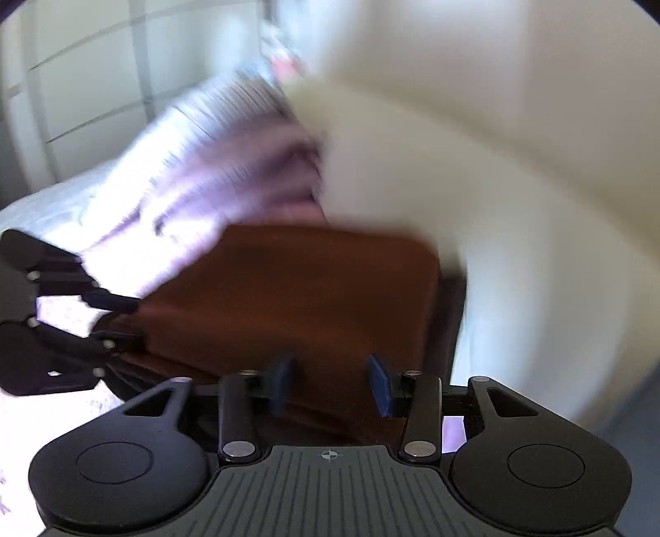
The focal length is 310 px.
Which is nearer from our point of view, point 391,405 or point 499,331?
point 391,405

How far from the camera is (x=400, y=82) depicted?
0.708 meters

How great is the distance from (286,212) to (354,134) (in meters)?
0.259

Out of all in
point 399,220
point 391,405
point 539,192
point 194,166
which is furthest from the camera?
point 194,166

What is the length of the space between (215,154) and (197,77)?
49.40 inches

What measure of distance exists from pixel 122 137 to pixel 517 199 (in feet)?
6.947

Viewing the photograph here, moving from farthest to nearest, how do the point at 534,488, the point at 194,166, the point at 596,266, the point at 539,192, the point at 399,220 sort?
the point at 194,166 > the point at 399,220 > the point at 539,192 > the point at 596,266 > the point at 534,488

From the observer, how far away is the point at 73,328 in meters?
0.491

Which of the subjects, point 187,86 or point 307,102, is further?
point 187,86

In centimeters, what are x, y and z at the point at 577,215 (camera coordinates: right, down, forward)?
(31.2, -9.2, 29.5)

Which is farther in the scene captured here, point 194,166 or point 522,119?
point 194,166

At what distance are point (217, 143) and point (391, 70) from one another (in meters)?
0.532

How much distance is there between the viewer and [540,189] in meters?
0.347

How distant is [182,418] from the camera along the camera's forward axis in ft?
0.222

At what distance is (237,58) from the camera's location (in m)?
1.380

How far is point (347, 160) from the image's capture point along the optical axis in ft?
2.259

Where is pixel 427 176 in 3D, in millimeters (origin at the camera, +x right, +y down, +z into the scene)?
(161, -190, 487)

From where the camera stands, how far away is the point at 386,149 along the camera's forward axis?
578 millimetres

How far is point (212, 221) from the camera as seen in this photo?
70.3 centimetres

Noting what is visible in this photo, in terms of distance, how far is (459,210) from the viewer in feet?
1.385

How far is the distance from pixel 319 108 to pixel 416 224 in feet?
1.818

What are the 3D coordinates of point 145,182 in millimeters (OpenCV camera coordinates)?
(-501, -279, 681)

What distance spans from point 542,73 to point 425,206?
34.8 cm
